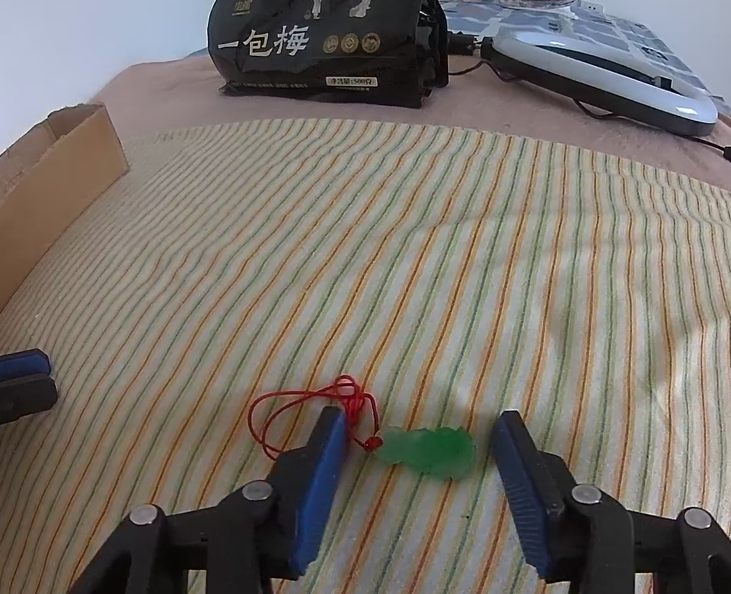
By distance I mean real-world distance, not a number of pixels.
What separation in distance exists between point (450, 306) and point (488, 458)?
0.060 metres

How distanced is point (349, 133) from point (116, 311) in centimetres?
17.9

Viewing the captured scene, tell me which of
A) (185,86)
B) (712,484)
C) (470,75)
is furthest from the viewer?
(185,86)

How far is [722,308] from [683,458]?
0.083 meters

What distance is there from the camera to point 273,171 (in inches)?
8.97

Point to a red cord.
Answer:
(348, 395)

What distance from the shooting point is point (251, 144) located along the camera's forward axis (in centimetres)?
25.7

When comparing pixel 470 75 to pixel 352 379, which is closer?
pixel 352 379

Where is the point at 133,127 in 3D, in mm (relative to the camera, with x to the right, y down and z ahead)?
(-262, -187, 353)

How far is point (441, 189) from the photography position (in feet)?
0.644

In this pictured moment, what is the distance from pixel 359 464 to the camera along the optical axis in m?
0.115

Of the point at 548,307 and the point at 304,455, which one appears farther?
the point at 548,307

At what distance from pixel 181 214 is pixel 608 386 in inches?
9.21

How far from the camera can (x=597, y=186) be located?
0.621ft

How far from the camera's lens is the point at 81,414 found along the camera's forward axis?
135 millimetres

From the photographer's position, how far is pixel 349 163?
22.2 cm

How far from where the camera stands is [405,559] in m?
0.094

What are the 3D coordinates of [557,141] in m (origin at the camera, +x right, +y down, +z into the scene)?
(0.127, -0.108, 0.231)

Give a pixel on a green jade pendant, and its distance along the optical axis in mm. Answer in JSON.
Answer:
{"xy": [426, 449], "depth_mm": 113}
